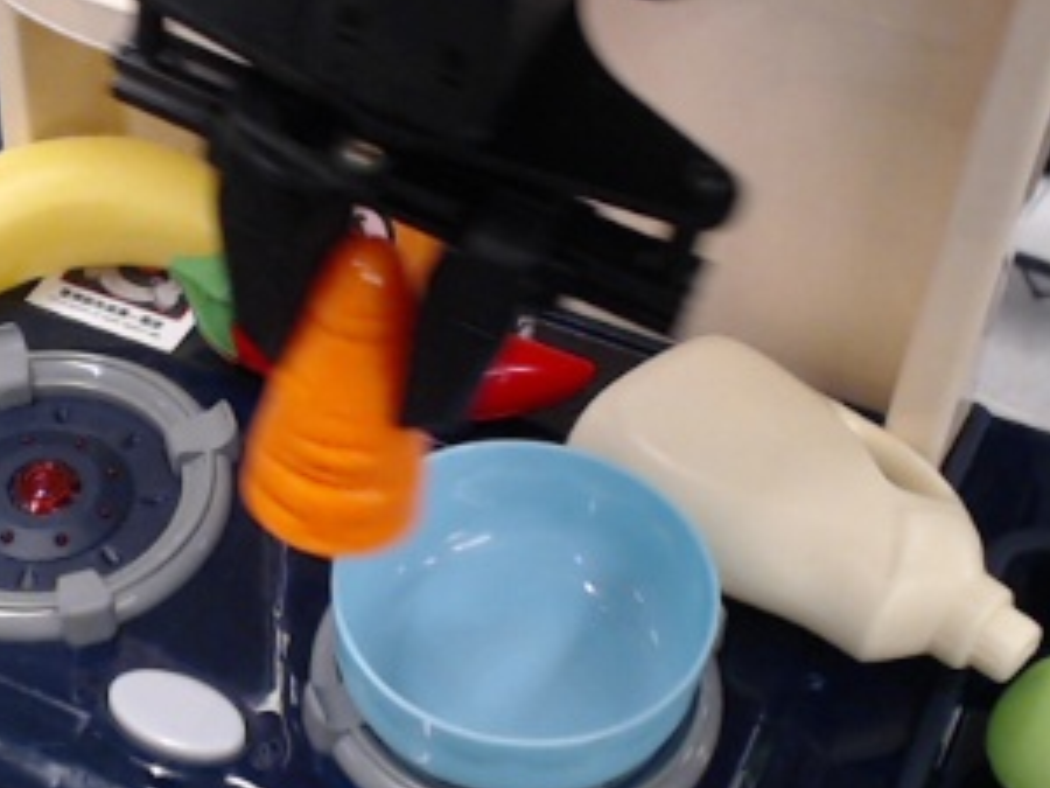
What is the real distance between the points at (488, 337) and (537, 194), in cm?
2.6
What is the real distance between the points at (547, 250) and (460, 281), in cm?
1.6
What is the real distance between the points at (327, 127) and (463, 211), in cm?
2.6
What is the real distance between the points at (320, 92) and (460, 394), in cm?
5.9
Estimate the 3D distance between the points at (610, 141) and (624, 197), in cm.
1.0
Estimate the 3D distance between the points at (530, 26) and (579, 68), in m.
0.02
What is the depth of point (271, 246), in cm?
34.4
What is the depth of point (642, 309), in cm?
33.0
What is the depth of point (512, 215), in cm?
32.5
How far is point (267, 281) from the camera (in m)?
0.35
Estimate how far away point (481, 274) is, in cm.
32.7
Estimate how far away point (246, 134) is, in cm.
33.1
